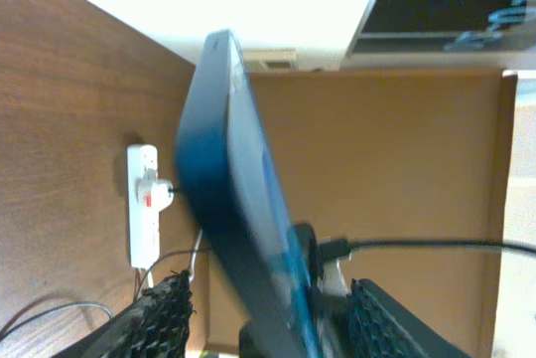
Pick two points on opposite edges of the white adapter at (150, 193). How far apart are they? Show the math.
Physical span: about 20.9 cm
Endpoints: (149, 145), (152, 263)
Span in the image = sqrt((152 - 149)^2 + (263 - 145)^2) = 118 px
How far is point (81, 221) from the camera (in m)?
0.424
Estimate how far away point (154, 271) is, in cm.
62.8
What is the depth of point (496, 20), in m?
0.607
